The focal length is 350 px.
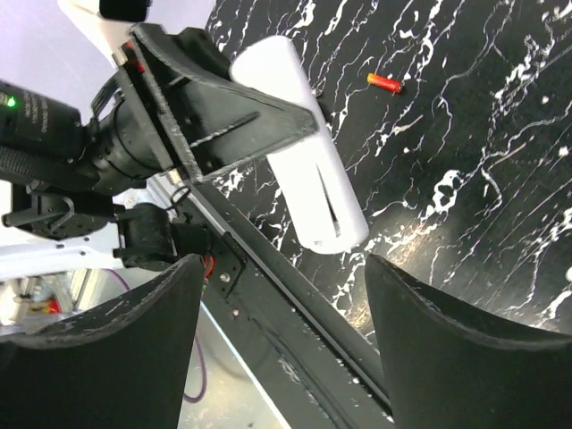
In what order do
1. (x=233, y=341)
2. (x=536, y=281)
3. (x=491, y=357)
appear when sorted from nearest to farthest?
(x=491, y=357), (x=536, y=281), (x=233, y=341)

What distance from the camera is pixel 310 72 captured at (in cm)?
46.9

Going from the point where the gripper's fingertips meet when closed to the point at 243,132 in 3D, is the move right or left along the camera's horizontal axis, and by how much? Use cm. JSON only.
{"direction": "left", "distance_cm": 2.6}

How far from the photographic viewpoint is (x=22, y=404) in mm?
52

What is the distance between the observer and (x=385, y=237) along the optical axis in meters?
0.384

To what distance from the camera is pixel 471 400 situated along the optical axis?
6.5cm

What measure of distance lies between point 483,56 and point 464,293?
0.747 feet

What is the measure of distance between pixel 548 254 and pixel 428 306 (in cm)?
27.0

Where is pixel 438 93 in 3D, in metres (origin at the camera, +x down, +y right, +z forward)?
(-0.129, 0.154, 0.359)

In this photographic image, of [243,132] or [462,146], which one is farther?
[462,146]

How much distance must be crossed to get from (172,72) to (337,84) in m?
0.278

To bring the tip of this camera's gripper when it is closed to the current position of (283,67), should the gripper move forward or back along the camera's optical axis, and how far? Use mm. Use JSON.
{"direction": "forward", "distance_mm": 56}

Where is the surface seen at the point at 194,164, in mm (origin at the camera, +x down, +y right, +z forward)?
(-33, -59, 217)

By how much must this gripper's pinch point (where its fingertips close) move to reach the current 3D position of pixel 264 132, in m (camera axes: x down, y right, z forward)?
(-0.071, -0.013, 0.061)

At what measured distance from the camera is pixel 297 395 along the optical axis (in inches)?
17.17

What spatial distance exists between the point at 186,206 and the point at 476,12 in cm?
49.0

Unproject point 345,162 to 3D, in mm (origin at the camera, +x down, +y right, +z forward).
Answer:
(-68, 68, 424)

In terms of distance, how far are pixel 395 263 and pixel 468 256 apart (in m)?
0.073

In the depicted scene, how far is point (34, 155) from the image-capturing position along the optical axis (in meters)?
0.228

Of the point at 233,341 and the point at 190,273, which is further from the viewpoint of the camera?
the point at 233,341

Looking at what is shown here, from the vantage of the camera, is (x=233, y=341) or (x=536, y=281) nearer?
(x=536, y=281)

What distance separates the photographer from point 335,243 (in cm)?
23.0

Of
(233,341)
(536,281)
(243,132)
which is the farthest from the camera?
(233,341)

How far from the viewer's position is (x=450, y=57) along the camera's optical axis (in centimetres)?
35.4

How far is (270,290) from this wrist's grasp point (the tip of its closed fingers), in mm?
344

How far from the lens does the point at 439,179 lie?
0.352 metres

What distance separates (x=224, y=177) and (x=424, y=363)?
20.12 inches
